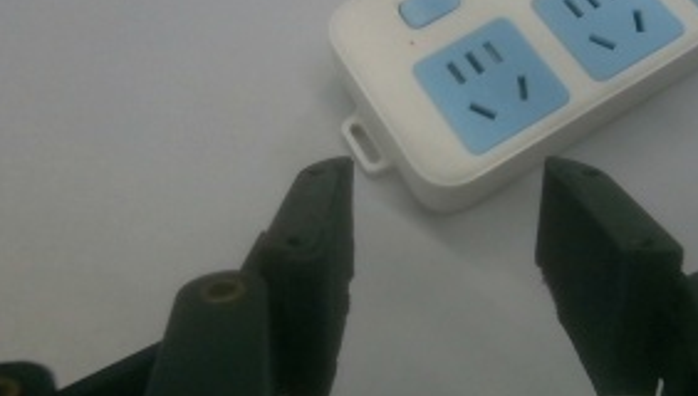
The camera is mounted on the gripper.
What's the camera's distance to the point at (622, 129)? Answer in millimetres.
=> 170 mm.
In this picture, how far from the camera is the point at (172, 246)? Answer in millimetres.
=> 179 mm.
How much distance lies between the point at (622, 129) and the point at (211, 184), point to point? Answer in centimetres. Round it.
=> 14 cm.
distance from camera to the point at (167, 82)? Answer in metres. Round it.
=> 0.20 m.
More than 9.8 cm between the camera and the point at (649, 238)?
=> No.
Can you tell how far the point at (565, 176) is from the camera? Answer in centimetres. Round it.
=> 9 cm.
